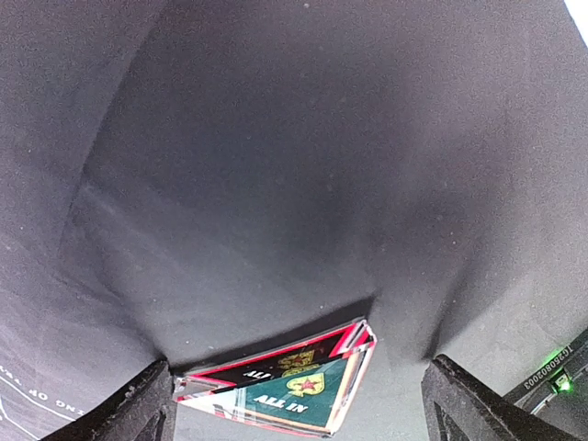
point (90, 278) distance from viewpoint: 3 inches
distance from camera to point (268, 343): 3 inches
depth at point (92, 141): 2 inches
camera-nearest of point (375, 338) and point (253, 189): point (253, 189)
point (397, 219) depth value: 3 inches
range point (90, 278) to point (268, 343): 2 inches
